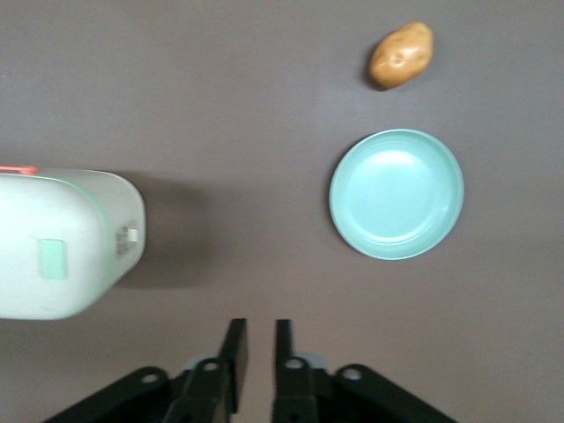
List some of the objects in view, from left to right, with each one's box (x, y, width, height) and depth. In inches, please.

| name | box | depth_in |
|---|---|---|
| white toaster | [0, 167, 145, 152] | 13.9 |
| turquoise plate | [330, 130, 134, 130] | 20.5 |
| brown potato | [369, 22, 64, 66] | 17.5 |

